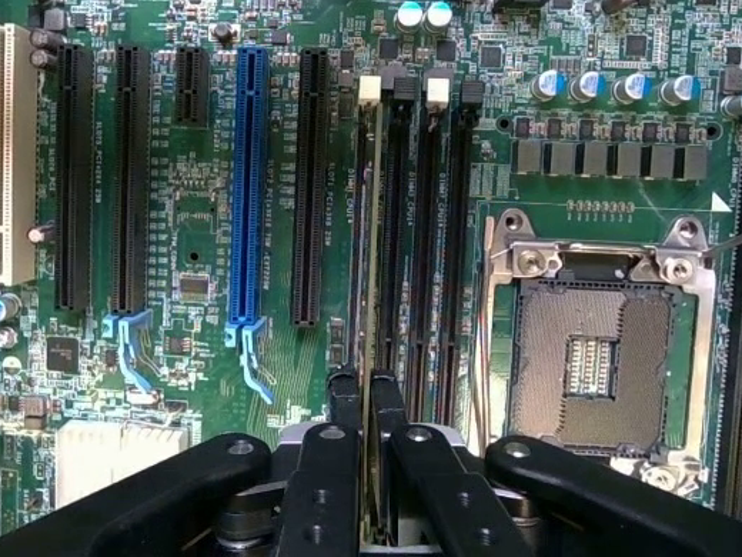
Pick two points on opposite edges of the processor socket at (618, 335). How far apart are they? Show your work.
True size ≈ 7.7 cm
Edge pixels: (477, 327), (712, 341)
Size in the image = √((712 − 477)² + (341 − 327)²) = 235 px
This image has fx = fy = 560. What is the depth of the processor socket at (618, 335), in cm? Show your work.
Depth = focal length × true size ÷ size in the image = 560 × 7.7 ÷ 235 = 18.3 cm
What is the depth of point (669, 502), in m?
0.085
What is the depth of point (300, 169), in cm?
18.7
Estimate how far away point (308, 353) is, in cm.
19.4
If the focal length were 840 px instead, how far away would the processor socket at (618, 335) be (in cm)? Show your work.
Depth = focal length × true size ÷ size in the image = 840 × 7.7 ÷ 235 = 27.5 cm
